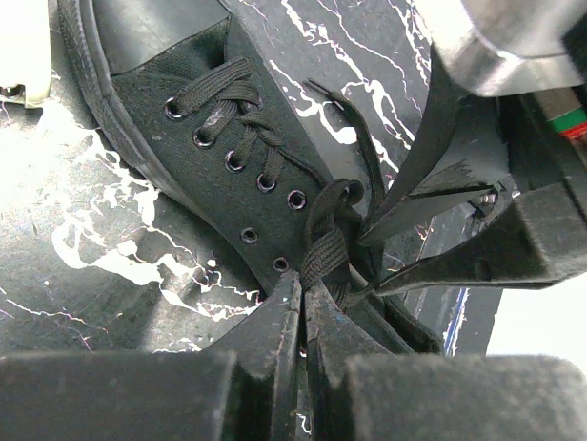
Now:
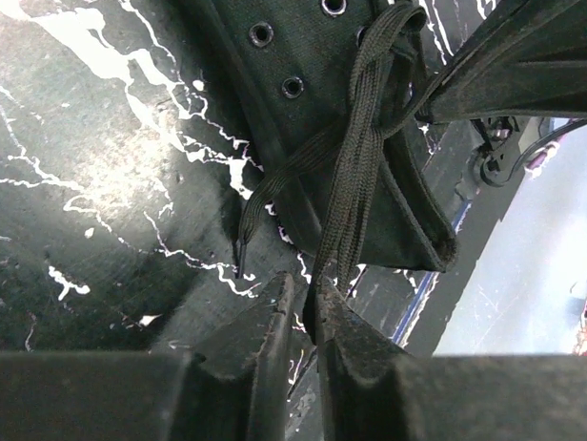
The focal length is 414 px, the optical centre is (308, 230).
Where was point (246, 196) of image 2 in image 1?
hidden
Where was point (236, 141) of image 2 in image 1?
[249, 293]
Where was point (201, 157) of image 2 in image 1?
[224, 316]
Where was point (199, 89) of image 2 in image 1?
[213, 265]
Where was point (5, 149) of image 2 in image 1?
hidden
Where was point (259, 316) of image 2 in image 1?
on the gripper
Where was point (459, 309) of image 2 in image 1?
hidden
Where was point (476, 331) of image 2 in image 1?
hidden
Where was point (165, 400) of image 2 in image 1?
on the gripper
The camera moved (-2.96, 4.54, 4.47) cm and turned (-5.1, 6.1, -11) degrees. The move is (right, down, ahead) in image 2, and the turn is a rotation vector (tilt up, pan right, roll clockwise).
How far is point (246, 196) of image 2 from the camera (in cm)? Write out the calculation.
In image 1: hidden, so can't triangulate
Depth ≈ 19.2 cm
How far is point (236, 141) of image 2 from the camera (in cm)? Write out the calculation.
In image 1: (249, 293)
Lens distortion: small
Corrected for the turn = (249, 293) rotated by (5.1, -6.1, 11) degrees = (196, 240)
Parallax in y = 240 - 141 = 99 px
Pixels from centre = 240 - 230 = 10 px
Depth = (focal length · move down - pixels from centre · move ahead) / parallax = (414 · 4.54 - 10 · 4.47) / 99 = (1879.56 - 44.7) / 99 = 1834.86 / 99 = 18.5 cm
